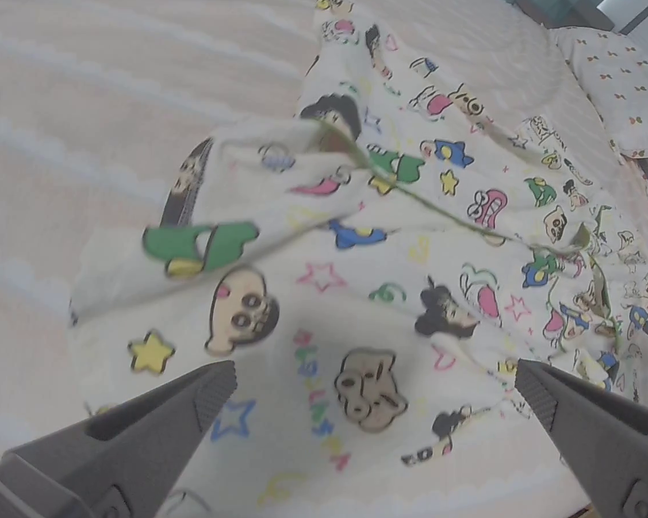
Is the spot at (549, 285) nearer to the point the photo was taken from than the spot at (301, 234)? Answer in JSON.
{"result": false}
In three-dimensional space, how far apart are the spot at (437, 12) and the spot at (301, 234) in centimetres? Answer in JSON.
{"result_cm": 53.4}
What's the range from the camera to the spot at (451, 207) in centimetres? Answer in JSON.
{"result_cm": 22.5}
